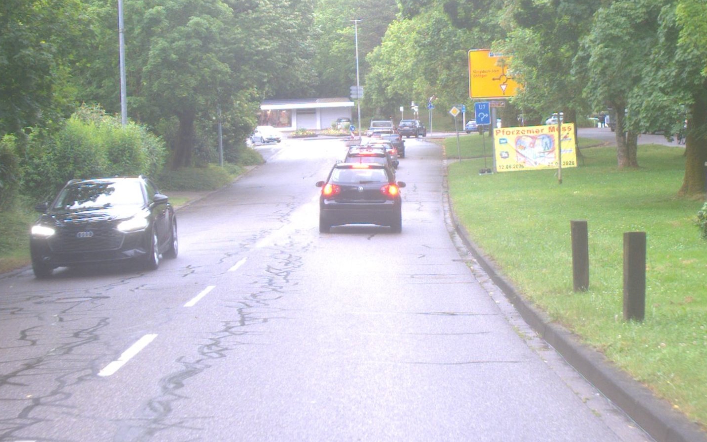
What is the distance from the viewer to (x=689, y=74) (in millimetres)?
35471

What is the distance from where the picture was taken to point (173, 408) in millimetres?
10644

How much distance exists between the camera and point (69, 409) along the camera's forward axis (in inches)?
419

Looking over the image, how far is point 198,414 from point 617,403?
2618 mm

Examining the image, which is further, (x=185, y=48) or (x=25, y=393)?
(x=185, y=48)

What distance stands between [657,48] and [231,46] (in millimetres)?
25552

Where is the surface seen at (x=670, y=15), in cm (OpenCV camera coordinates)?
(703, -453, 3757)

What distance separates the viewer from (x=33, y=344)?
15088mm

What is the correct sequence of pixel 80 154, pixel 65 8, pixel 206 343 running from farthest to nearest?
pixel 80 154 > pixel 65 8 > pixel 206 343

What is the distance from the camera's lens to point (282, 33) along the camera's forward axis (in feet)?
206

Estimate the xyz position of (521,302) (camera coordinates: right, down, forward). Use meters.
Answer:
(1.82, 0.87, 18.42)

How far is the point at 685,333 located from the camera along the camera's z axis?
1319cm

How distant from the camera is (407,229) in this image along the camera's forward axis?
35461 millimetres

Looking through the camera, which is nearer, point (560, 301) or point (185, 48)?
point (560, 301)

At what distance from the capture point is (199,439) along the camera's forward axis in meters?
9.45

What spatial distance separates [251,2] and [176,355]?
54621 mm

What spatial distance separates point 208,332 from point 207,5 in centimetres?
4160

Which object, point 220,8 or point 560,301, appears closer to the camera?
point 560,301

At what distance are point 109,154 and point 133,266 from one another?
15945 millimetres

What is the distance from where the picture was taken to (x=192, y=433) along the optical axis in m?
9.69

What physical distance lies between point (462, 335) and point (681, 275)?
4.47 m

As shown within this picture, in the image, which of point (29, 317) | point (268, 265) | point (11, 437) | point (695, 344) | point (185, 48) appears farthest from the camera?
point (185, 48)

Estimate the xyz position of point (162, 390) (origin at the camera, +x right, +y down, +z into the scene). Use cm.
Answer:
(-129, 114, 1147)
